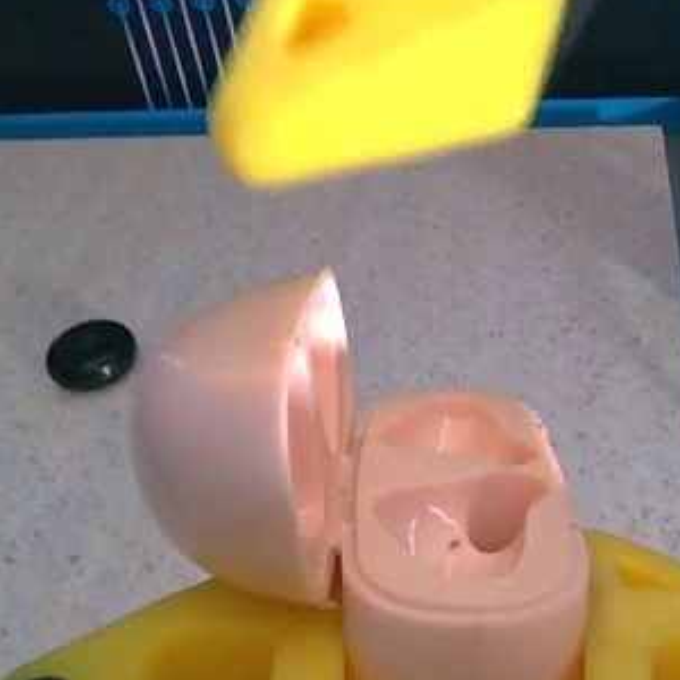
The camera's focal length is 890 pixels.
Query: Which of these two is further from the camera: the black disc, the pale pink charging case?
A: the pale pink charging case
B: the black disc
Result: B
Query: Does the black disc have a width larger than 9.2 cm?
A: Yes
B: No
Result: B
